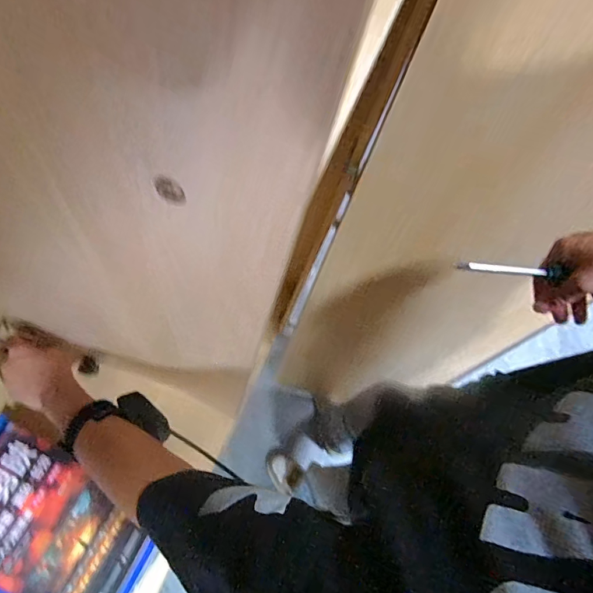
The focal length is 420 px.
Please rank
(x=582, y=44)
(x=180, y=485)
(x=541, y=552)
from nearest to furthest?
(x=541, y=552), (x=180, y=485), (x=582, y=44)

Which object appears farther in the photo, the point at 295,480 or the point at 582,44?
the point at 295,480

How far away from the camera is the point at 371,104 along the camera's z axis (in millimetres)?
635

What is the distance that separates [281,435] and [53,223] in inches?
35.37

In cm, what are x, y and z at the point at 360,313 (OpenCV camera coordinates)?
(12.4, 4.2, 88.9)

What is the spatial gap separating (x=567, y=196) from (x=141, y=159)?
0.575 m

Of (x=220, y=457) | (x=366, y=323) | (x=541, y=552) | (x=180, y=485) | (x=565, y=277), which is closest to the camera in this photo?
(x=541, y=552)

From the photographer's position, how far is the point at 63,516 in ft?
1.495

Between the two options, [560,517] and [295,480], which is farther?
[295,480]

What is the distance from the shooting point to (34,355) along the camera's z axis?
0.468m

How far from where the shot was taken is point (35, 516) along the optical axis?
0.447 metres

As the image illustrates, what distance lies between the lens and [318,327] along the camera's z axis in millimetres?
943

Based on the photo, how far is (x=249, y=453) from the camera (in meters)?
1.201

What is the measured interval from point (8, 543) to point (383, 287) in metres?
0.720

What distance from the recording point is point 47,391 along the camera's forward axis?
0.458 m

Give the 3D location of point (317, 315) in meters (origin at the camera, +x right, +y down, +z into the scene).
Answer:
(0.039, 0.045, 0.919)

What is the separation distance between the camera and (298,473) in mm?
1213

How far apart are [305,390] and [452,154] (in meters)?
0.942

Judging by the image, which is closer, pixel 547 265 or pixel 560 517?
pixel 560 517

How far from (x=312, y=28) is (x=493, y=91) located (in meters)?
0.251

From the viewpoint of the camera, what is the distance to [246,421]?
126.1 centimetres

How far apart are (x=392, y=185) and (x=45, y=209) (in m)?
0.514

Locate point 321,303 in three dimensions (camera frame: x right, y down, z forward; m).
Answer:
(0.046, 0.020, 0.894)
